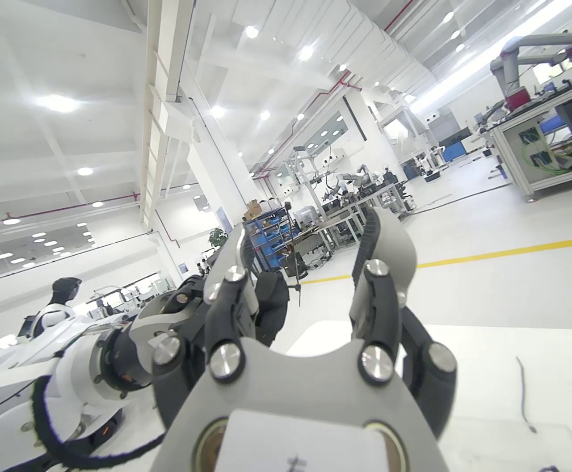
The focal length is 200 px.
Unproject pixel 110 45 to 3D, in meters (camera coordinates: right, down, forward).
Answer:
(-2.601, -2.366, 2.676)

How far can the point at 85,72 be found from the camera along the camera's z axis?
2812 millimetres

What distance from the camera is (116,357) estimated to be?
16.2 cm

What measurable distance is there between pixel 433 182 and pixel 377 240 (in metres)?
6.791

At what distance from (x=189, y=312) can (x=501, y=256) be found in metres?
2.280

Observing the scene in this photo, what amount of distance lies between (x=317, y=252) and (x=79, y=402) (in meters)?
4.504

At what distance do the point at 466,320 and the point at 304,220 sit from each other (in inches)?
136.79

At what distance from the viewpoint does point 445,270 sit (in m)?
1.821

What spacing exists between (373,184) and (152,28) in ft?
13.287

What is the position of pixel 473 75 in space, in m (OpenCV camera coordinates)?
(4.479, -3.828, 5.253)

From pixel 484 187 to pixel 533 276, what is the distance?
2865 mm

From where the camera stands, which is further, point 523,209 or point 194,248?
point 194,248

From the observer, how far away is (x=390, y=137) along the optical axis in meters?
5.973

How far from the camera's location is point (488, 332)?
331 millimetres

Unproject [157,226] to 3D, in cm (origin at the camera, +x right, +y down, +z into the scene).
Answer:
(-422.9, 17.0, 575.0)

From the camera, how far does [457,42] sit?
5.218 meters

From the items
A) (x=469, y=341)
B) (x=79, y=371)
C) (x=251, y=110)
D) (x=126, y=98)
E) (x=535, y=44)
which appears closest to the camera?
(x=79, y=371)

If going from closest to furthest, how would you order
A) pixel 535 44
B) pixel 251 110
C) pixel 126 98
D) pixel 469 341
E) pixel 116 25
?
pixel 469 341
pixel 535 44
pixel 116 25
pixel 126 98
pixel 251 110

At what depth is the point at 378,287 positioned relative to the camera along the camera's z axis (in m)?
0.078

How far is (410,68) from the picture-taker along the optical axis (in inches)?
207.03

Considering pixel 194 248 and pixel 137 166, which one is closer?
pixel 137 166

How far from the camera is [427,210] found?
3919 mm
